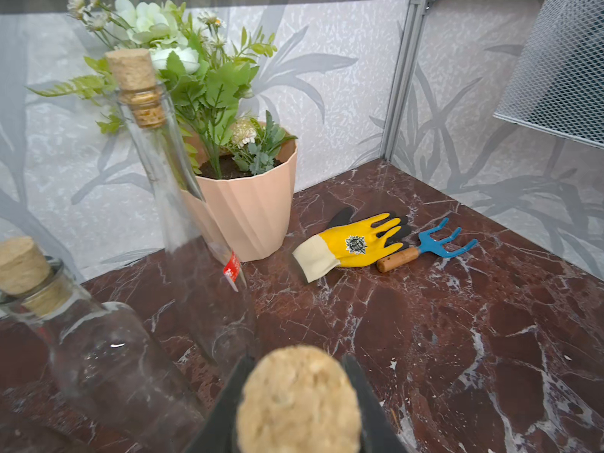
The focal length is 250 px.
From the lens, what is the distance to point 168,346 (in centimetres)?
36.2

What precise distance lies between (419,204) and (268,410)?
61.5cm

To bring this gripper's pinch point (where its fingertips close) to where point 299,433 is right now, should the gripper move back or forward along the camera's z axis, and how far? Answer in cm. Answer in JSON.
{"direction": "back", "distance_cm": 3.5}

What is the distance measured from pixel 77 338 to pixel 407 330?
0.384 metres

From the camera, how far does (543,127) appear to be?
1.347ft

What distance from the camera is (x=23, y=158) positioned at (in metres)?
0.340

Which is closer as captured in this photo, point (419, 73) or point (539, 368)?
point (539, 368)

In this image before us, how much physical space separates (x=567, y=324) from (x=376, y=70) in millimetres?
600

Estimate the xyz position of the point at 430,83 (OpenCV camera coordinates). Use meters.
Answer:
(0.320, -0.336, 0.638)

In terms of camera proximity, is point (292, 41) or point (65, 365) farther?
point (292, 41)

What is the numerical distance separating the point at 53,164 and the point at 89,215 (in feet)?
0.293

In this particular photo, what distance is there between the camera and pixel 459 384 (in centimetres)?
33.2

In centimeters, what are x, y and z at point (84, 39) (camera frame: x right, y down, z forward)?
(-27.8, -22.4, 31.9)

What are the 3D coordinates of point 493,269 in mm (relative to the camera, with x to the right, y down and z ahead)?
(347, 73, 467)

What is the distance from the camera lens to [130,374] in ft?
0.578

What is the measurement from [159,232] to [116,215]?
8.0cm

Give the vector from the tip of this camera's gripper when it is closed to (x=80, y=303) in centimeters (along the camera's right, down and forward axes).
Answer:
(-12.8, -0.8, 5.1)

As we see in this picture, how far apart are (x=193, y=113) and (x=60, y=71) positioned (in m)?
0.170

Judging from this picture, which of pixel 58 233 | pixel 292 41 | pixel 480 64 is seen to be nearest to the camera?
pixel 58 233

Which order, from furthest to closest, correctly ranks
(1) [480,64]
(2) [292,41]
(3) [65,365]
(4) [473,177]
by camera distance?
(4) [473,177] > (1) [480,64] > (2) [292,41] > (3) [65,365]

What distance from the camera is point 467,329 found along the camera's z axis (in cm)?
38.6

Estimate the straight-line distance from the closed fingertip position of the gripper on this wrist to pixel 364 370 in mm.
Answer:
292

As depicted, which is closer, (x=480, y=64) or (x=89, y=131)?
(x=89, y=131)

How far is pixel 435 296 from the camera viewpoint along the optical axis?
1.399ft

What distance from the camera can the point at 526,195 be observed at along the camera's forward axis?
1.846ft

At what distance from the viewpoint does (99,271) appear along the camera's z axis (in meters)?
0.470

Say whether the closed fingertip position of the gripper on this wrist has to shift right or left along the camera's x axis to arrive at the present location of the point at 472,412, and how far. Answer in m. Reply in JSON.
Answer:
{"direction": "right", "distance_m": 0.208}
